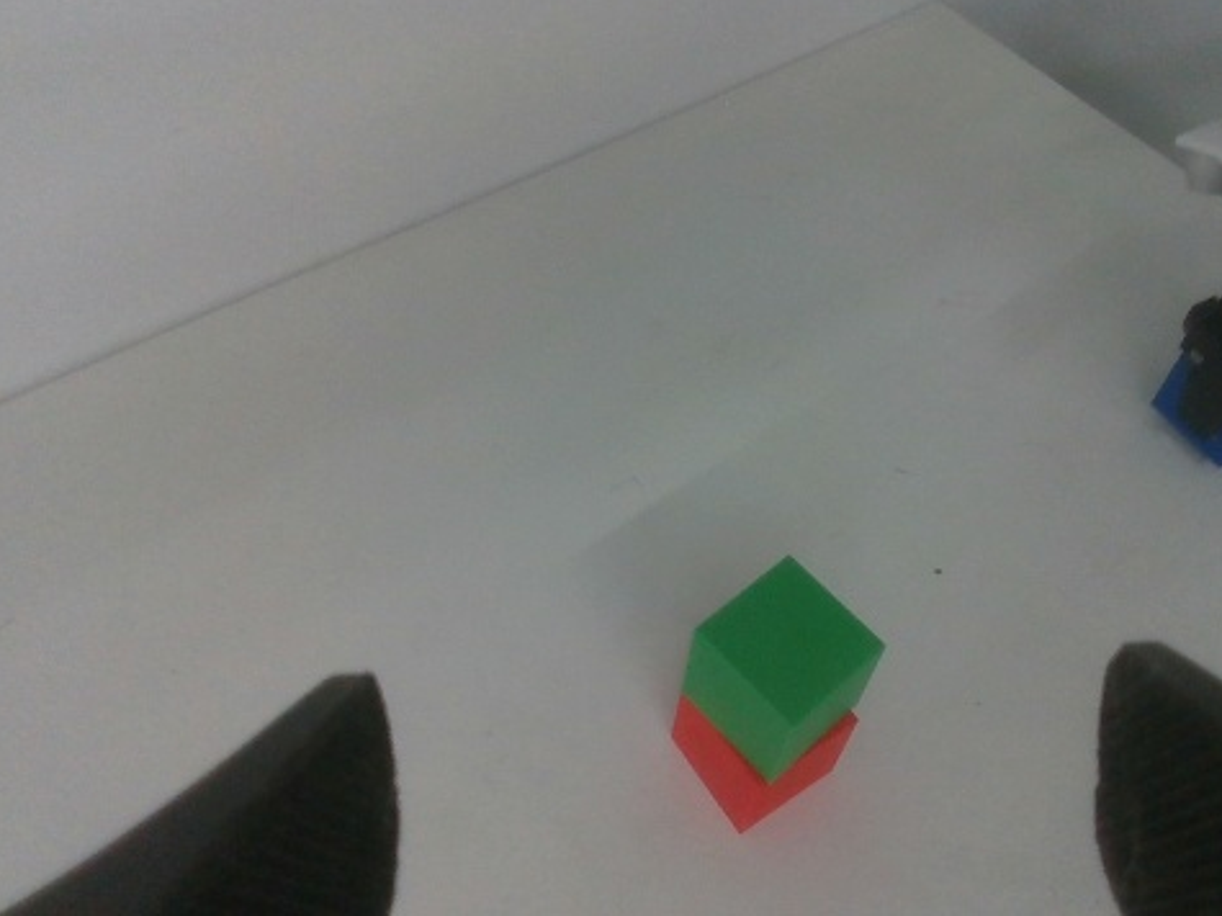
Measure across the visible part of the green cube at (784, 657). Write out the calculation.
Actual size ~ 6.6 cm
Endpoints: (717, 726), (840, 602)
Size in the image = sqrt((840 - 717)**2 + (726 - 602)**2) = 175 px
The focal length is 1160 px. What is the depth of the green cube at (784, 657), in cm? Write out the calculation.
Distance = focal length * actual size / size in the image = 1160 * 6.6 / 175 = 43.7 cm
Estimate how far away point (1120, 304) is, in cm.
69.4
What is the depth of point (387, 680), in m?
0.50
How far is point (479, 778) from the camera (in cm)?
47.5
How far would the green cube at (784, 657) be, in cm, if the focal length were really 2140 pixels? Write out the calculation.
Distance = focal length * actual size / size in the image = 2140 * 6.6 / 175 = 80.7 cm
